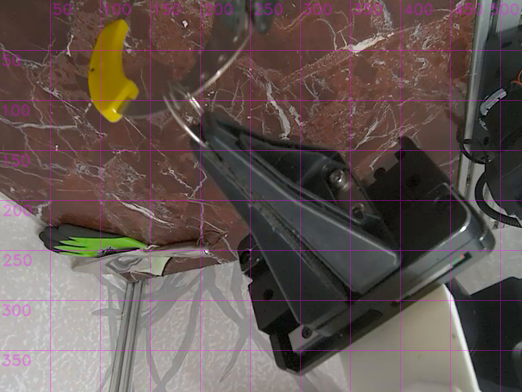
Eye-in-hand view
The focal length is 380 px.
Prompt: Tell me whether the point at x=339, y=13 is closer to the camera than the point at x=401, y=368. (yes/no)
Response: no

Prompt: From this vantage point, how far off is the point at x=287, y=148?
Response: 15.7 cm

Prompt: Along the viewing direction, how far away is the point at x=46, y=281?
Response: 71.7 cm

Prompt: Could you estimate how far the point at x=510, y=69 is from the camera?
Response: 46.6 cm

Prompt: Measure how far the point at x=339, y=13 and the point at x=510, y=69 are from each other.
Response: 21.3 cm

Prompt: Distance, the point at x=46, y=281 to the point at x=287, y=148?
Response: 72.2 cm

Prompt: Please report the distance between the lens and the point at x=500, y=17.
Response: 43.1 cm

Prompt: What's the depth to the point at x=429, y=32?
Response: 44.1 cm

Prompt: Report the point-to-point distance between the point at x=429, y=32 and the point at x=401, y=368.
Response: 40.2 cm

